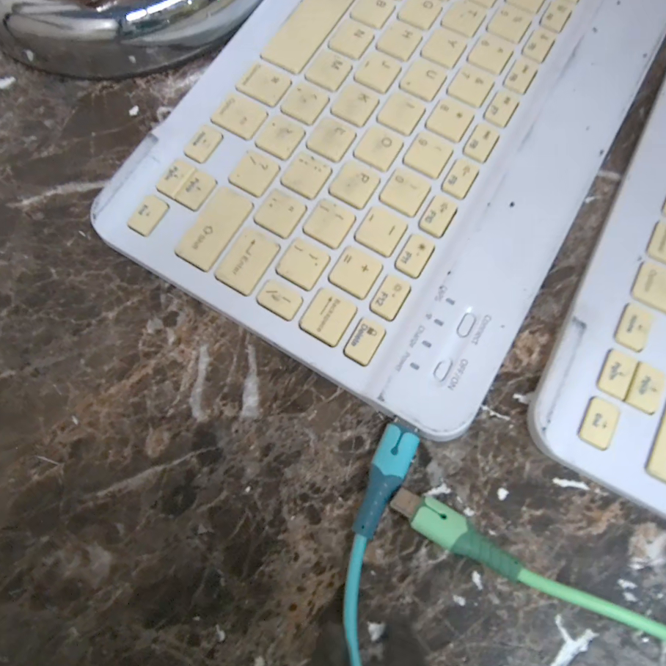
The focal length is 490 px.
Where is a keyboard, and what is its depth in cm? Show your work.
Location: (348, 194)
Edges: (244, 25), (585, 194)
Size in the image = sqrt((585 - 244)^2 + (194 - 25)^2) = 381 px
True size ≈ 14.7 cm
Depth = focal length * true size / size in the image = 490 * 14.7 / 381 = 18.9 cm
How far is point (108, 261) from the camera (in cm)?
17.4
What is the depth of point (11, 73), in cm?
20.1
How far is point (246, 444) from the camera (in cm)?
15.4
